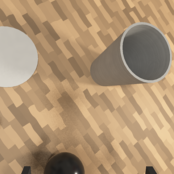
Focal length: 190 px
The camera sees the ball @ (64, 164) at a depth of 241 millimeters.
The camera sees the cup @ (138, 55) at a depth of 291 millimeters.
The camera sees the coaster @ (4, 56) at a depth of 273 millimeters.
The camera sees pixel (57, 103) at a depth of 298 millimeters.
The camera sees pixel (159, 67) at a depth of 254 millimeters.
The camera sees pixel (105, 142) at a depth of 320 millimeters.
